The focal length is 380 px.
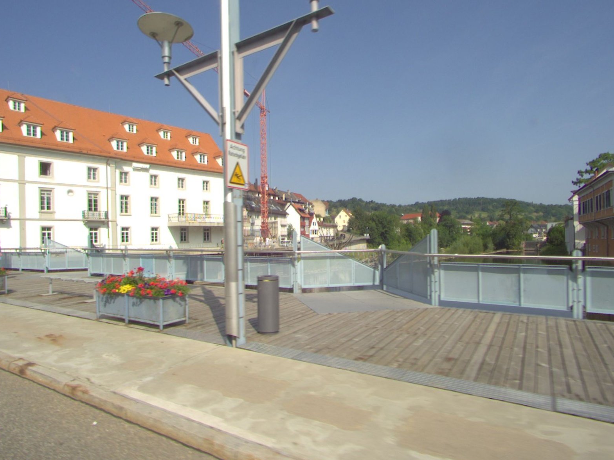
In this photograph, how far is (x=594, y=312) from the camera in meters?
6.43

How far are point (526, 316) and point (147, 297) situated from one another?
6.36 meters

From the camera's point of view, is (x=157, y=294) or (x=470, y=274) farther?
(x=470, y=274)

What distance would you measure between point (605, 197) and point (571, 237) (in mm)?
40870

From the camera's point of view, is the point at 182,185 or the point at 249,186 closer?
the point at 249,186

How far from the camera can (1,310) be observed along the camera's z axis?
23.7 ft

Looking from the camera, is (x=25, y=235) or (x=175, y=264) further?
(x=25, y=235)

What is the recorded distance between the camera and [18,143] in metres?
35.5

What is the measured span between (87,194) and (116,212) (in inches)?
139

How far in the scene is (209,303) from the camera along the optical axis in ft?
26.1

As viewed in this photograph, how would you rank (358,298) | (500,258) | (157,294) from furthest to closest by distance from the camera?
(358,298)
(500,258)
(157,294)

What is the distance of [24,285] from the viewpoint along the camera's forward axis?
1114cm

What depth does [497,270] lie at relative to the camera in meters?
7.15

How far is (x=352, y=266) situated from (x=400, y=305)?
6.90 feet

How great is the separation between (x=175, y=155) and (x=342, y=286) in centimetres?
4612

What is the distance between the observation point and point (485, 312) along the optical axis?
7074 mm

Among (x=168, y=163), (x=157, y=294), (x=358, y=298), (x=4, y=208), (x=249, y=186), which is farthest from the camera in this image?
(x=168, y=163)

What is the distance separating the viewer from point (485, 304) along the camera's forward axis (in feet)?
23.7

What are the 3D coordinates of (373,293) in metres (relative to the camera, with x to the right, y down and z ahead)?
(1.61, 1.48, 9.35)

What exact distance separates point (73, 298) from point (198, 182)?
44749mm

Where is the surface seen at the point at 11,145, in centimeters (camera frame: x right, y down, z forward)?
(-2824, -775, 3556)

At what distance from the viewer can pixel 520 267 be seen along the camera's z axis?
6942 mm

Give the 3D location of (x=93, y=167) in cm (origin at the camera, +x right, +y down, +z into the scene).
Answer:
(-2352, -659, 4130)
